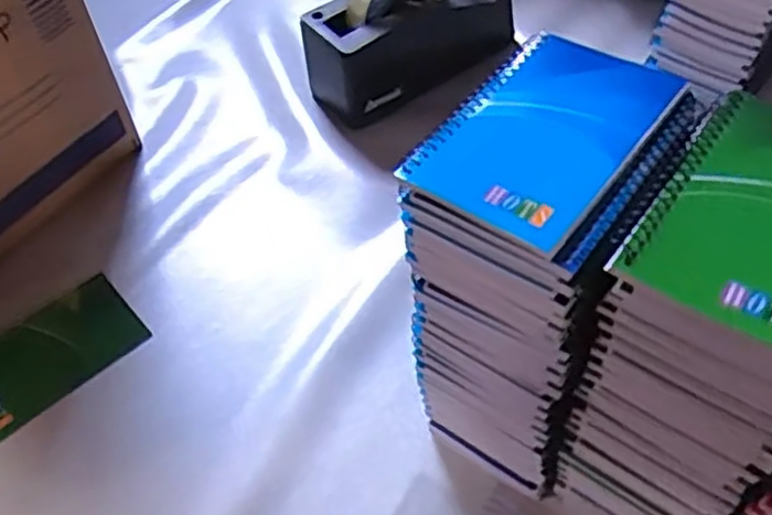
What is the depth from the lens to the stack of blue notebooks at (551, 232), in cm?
45.1
